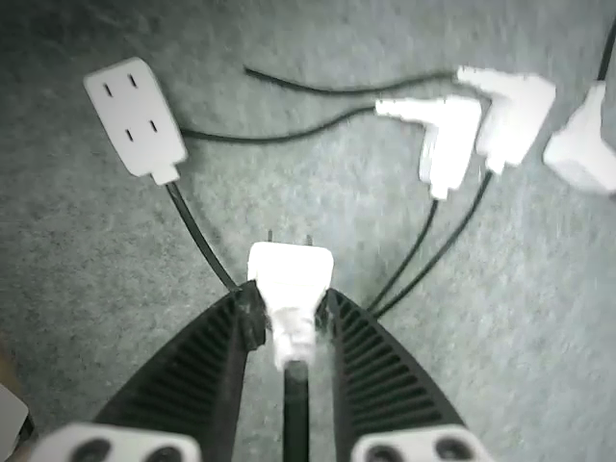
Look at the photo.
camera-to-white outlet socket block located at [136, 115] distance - 20.0 centimetres
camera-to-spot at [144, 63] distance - 19.8 centimetres
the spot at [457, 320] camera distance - 30.8 centimetres
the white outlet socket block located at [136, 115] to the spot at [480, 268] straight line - 23.5 centimetres
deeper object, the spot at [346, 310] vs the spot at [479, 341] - the spot at [479, 341]
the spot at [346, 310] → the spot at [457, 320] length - 21.1 centimetres
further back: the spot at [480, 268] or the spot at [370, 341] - the spot at [480, 268]
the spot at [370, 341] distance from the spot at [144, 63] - 16.6 centimetres
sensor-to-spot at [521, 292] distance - 31.6 centimetres
